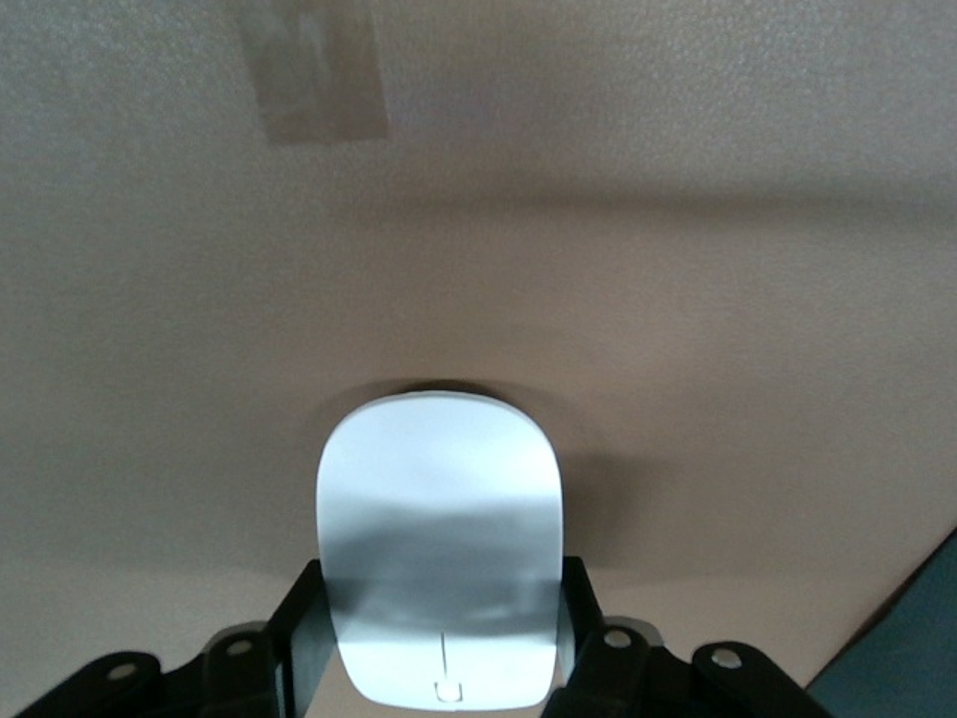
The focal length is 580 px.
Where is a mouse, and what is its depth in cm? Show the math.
Position in the image: (440, 482)
Endpoints: (319, 550), (561, 550)
Size in the image = 561 - 319 = 242 px
Real size ≈ 5.8 cm
Distance from the camera = focal length · real size / size in the image = 580 · 5.8 / 242 = 13.9 cm
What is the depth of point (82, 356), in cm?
13.4
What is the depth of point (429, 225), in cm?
11.7
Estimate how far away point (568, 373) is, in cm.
13.3
